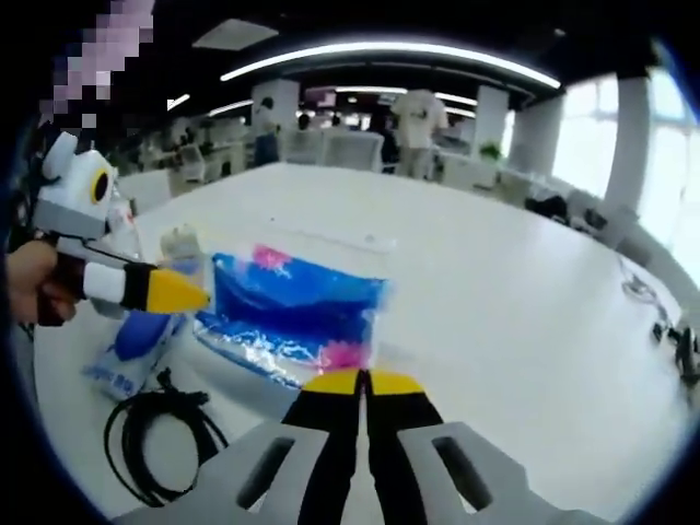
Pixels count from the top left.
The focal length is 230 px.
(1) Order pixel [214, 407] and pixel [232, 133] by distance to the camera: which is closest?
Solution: pixel [214, 407]
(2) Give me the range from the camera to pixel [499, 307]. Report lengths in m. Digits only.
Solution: 0.260
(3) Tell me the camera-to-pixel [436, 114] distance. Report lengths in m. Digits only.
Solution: 1.972
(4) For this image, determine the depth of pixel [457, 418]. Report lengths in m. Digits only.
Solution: 0.145
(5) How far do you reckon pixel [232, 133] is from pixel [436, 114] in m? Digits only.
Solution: 4.812
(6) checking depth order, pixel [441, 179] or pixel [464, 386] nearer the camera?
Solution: pixel [464, 386]
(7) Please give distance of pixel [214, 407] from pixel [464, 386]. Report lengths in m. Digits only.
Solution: 0.211
